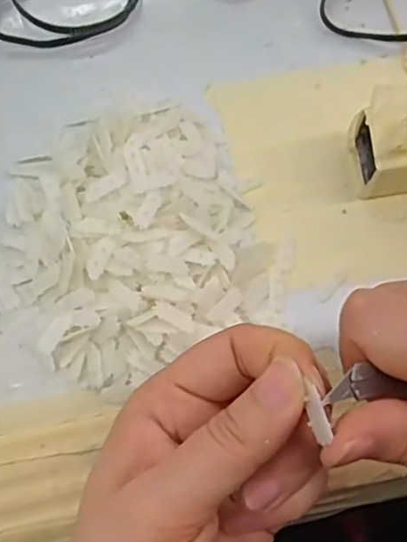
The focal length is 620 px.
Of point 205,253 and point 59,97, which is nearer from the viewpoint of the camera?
point 205,253

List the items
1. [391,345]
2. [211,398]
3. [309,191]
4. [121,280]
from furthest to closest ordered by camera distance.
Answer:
[309,191] > [121,280] > [211,398] > [391,345]

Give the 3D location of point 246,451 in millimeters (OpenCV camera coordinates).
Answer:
(12, 51, 173)

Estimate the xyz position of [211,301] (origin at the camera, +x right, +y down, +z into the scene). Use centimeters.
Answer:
(0.4, 1.3, 26.8)

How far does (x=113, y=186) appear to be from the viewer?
0.895 ft

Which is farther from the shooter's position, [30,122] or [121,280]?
[30,122]

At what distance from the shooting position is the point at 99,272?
26.3 cm

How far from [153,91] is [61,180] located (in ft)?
0.215

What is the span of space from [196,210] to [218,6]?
11.4cm

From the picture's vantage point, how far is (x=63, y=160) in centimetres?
29.1

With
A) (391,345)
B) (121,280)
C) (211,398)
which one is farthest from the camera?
(121,280)

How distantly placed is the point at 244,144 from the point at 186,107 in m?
0.033

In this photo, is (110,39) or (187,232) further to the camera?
(110,39)

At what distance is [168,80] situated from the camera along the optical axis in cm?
31.1

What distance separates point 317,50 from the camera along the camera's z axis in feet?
1.028

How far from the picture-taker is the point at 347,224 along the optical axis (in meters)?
0.286

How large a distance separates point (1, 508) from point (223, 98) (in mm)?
210

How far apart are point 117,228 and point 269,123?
0.093 m

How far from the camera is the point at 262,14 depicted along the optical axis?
1.040ft

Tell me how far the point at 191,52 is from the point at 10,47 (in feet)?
0.292

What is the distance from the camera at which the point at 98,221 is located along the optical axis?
0.272 m

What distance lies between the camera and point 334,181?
293 mm

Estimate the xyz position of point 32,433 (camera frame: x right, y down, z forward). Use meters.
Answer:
(-0.072, 0.069, 0.263)
